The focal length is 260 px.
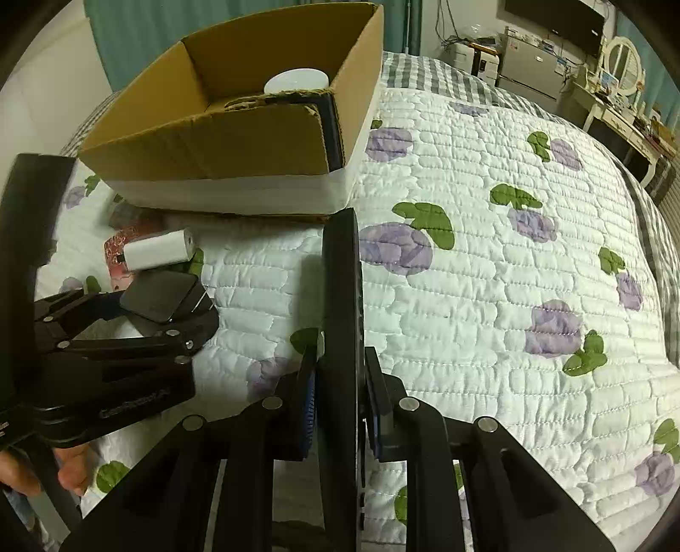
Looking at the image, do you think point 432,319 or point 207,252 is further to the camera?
point 207,252

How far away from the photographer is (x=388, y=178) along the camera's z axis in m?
0.19

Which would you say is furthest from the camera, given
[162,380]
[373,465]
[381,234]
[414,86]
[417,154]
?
[414,86]

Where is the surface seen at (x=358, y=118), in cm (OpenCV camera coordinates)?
(1.1, -9.7, 13.0)

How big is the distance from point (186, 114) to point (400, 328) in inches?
12.47

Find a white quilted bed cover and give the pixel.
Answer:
[488, 276]

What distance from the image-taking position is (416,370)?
0.405 feet

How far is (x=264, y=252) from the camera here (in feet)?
0.56

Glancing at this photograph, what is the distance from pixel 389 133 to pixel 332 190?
4.57 inches

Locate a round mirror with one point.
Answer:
(622,57)

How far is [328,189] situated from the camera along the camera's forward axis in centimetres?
14.2

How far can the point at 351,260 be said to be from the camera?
0.400ft

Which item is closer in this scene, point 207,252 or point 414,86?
point 207,252

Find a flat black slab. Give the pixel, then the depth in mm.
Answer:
(342, 319), 108 mm

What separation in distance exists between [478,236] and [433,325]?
7.3 cm

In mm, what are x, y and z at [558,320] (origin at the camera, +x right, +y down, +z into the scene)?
(136, 22, 121)

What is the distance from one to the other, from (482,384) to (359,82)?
0.574 ft

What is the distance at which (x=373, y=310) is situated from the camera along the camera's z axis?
0.14 meters

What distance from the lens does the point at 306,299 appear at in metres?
0.15

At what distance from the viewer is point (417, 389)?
0.390 ft
